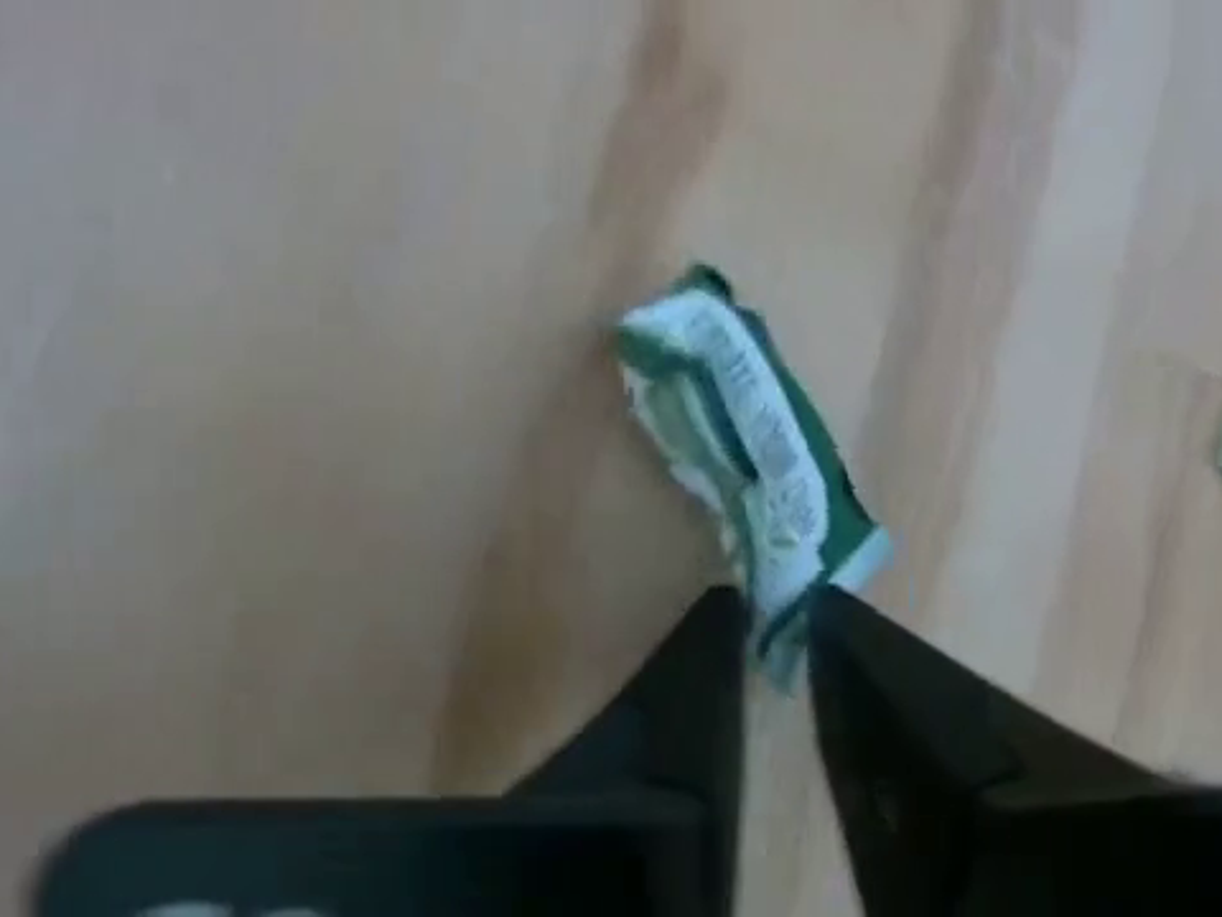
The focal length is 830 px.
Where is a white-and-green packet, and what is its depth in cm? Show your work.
Pixel: (721, 406)
Edge pixels: (669, 294), (816, 588)
Apparent size = sqrt((816 - 669)^2 + (588 - 294)^2) = 329 px
Real size ≈ 3.9 cm
Depth = focal length * real size / apparent size = 830 * 3.9 / 329 = 9.8 cm
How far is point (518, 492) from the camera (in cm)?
9.8
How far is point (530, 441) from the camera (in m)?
0.10
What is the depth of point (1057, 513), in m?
0.14
